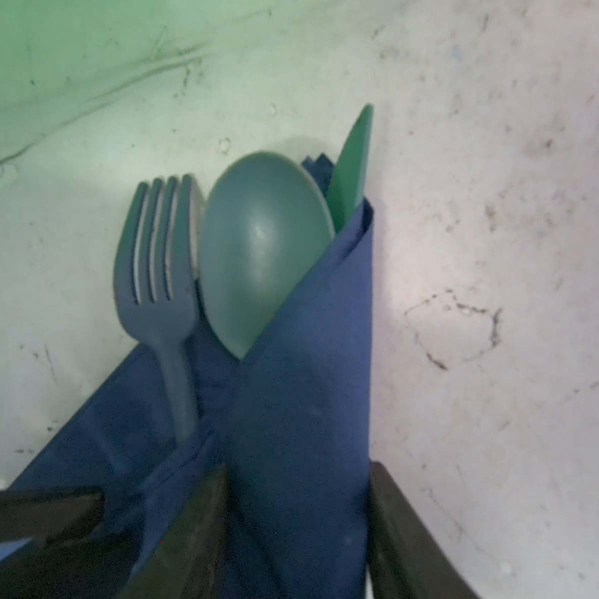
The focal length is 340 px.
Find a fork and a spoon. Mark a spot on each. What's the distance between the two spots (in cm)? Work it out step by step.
Fork: at (154, 288), depth ≈ 9.3 cm
Spoon: at (267, 231), depth ≈ 8.3 cm
Gap in the image plane ≈ 3.4 cm
Depth gap = 9.3 - 8.3 = 1.0 cm
Total distance = √(gap in the image plane² + depth gap²) = √(3.4² + 1.0²) = 3.5 cm
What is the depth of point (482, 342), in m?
0.093
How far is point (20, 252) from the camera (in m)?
0.113
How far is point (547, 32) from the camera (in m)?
0.090
